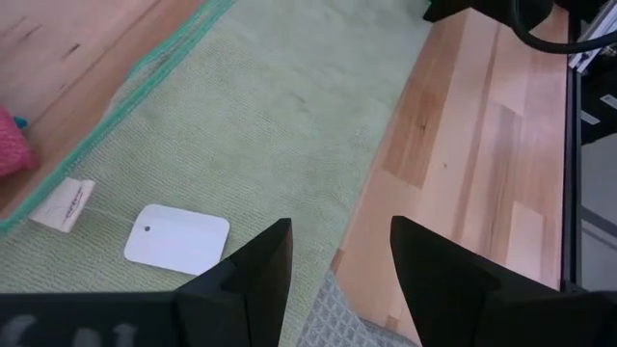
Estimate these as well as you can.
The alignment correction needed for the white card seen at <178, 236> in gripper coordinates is 3.5 inches to the left and 1.6 inches down.
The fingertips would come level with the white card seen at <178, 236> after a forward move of 2.5 inches.
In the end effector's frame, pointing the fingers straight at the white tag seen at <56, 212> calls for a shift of 6.1 inches to the left and 0.9 inches down.
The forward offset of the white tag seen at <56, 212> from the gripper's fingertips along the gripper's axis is 2.4 inches.
